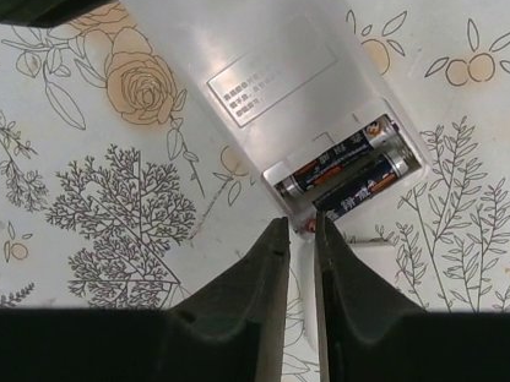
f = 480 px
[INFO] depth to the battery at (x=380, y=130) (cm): 15.8
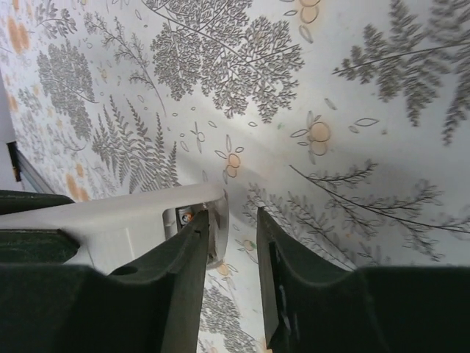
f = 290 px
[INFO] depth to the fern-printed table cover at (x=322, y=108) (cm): 13.5
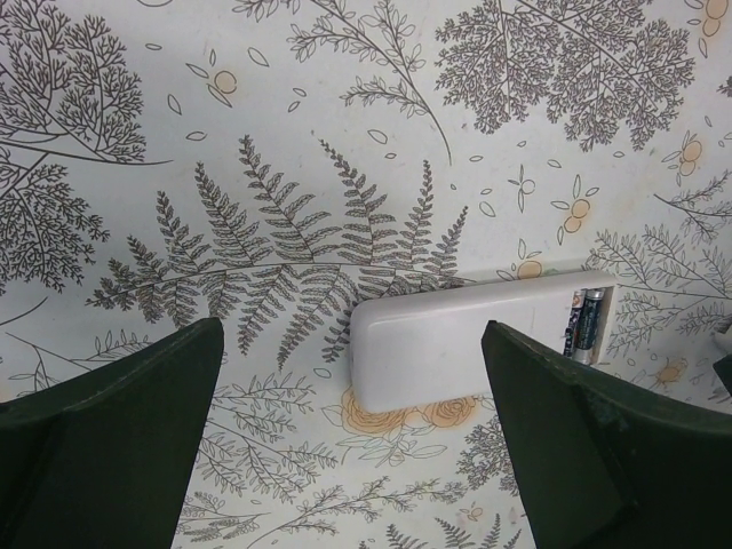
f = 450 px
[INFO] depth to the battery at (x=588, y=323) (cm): 22.0
